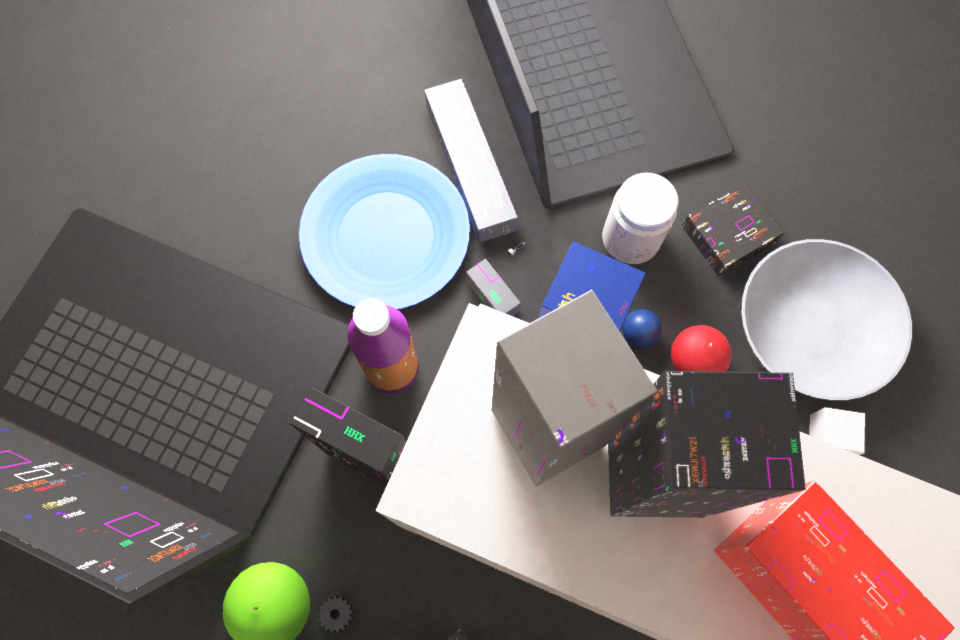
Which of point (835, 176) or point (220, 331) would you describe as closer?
point (220, 331)

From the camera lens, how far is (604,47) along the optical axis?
976 mm

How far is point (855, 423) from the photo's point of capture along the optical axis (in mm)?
807

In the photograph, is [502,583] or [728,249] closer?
[502,583]

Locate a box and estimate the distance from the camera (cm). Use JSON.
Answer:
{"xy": [349, 436], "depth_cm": 66.2}

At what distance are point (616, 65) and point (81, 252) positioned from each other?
0.656 m

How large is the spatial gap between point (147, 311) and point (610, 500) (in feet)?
1.797

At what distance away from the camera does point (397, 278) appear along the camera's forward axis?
0.892 m

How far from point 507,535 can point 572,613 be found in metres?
0.227

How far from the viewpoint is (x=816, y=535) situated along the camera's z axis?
1.766ft

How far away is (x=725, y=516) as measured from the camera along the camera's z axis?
61.7 cm

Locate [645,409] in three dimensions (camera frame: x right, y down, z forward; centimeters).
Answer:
(10.1, 5.5, 49.1)

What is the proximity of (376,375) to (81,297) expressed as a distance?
35.6 centimetres

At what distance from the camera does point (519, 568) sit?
1.985 feet

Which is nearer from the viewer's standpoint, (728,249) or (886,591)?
(886,591)

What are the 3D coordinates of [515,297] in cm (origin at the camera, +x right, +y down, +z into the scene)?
(3.8, -2.4, 85.9)

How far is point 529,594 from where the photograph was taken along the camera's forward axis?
79.4 cm

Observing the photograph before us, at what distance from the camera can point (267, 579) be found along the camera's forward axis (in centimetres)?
73.5
